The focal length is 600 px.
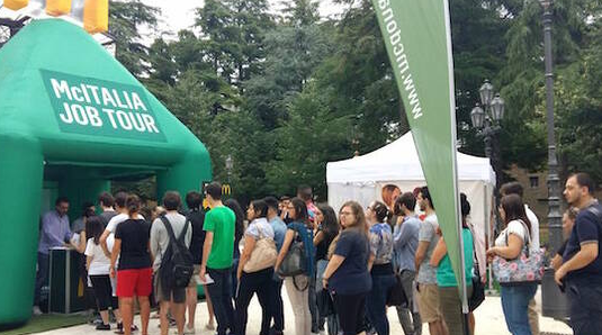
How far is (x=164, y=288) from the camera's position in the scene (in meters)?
6.70

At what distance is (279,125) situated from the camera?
116 feet

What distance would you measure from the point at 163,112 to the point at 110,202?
89.2 inches

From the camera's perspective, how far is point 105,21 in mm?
10805

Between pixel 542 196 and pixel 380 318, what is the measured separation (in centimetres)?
4148

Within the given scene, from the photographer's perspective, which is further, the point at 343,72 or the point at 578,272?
the point at 343,72

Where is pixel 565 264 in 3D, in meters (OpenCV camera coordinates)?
(1.94, 0.71, 4.29)

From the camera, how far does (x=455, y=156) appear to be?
4023 millimetres

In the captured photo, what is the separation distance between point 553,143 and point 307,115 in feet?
63.9

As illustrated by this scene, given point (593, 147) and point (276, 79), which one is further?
point (276, 79)

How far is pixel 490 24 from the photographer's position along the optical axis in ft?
87.0

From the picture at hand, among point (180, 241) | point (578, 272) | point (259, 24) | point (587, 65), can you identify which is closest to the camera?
point (578, 272)

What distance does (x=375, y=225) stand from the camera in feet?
20.4

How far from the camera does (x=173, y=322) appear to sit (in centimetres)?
825

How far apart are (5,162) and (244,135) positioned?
26.6 metres

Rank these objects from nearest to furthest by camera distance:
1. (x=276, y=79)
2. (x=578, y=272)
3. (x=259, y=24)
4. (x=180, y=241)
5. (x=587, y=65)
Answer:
(x=578, y=272) → (x=180, y=241) → (x=587, y=65) → (x=276, y=79) → (x=259, y=24)

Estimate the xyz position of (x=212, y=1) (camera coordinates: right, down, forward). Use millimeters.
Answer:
(-6124, -11452, 41652)

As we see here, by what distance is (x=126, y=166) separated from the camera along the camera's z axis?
9.53m

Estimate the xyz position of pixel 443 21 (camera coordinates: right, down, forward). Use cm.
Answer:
(97, -99, 405)

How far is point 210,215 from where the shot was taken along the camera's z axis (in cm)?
664

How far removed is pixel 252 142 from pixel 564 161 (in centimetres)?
1644

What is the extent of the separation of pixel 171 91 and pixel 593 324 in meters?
28.5

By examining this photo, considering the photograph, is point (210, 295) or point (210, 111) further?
point (210, 111)
